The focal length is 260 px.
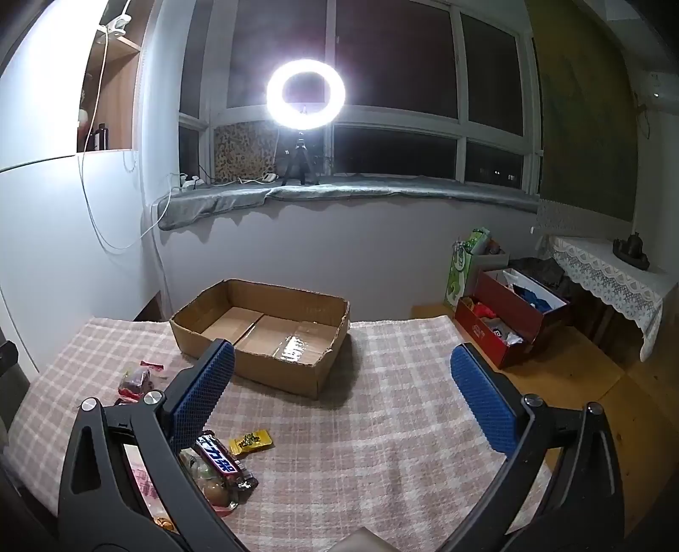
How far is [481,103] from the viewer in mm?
1381

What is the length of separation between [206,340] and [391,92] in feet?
5.389

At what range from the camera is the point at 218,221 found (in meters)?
0.771

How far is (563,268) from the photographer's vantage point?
0.823 metres

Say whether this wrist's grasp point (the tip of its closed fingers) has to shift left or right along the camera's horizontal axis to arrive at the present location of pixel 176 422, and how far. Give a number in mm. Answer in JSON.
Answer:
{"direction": "left", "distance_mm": 51}

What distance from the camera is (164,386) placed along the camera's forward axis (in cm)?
29.1

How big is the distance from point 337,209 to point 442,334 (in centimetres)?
52.3

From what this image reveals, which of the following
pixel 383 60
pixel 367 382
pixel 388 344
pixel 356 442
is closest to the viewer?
pixel 356 442

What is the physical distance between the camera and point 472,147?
1.510 meters

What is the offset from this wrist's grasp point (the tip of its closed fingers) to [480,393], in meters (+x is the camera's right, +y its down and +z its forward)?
(0.051, 0.010, -0.050)

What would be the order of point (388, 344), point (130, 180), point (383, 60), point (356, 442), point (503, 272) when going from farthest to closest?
point (383, 60)
point (503, 272)
point (130, 180)
point (388, 344)
point (356, 442)

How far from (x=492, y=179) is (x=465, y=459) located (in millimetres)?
1923

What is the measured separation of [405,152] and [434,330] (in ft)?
4.457

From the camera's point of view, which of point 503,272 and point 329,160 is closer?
point 503,272

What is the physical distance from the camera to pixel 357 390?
0.322m

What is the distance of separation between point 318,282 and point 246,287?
0.424m

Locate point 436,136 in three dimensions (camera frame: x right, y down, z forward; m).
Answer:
(0.629, -0.858, 1.473)

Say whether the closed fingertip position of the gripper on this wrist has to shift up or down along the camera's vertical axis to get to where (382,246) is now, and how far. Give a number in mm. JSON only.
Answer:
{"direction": "up", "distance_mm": 111}

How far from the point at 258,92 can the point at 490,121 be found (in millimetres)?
1572

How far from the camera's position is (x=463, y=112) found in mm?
1402

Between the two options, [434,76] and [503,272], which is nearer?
[503,272]

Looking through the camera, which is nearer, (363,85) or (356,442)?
(356,442)

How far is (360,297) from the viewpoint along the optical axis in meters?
0.933

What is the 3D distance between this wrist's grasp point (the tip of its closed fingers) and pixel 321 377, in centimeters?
20.4

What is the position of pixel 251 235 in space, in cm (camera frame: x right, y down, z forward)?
(-28.4, -10.5, 80.3)

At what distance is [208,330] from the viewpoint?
0.421 meters

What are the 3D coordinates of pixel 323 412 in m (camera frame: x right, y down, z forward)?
(-0.021, 0.178, 0.288)
